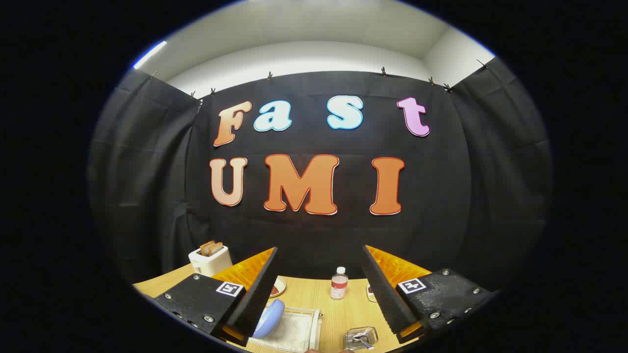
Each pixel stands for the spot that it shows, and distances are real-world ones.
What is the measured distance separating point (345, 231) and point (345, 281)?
0.27 m

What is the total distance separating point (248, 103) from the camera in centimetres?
80.7

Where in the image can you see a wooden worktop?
[343, 313]

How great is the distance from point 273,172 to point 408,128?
69.3 cm

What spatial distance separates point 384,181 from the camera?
2.134 ft

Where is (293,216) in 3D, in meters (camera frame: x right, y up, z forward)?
(-0.093, -0.199, 0.687)

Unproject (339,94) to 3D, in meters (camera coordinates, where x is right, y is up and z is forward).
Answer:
(0.131, 0.497, 0.735)

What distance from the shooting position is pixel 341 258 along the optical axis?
0.64 meters

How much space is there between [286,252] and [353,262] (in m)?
0.32

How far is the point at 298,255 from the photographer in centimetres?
66.5

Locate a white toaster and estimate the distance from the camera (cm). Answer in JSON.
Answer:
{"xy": [210, 259], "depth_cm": 43.0}

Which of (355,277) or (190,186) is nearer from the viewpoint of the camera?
(355,277)

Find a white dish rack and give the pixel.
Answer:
(299, 331)

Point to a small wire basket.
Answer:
[360,338]

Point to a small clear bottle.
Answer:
(338,283)

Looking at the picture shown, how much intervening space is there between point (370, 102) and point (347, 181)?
47.8cm

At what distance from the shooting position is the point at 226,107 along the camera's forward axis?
83.1 cm

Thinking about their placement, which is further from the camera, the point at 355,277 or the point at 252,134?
the point at 252,134

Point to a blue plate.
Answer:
(269,318)

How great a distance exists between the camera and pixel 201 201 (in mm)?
770

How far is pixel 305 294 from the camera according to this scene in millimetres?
469

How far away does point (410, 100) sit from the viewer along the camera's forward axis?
2.216ft
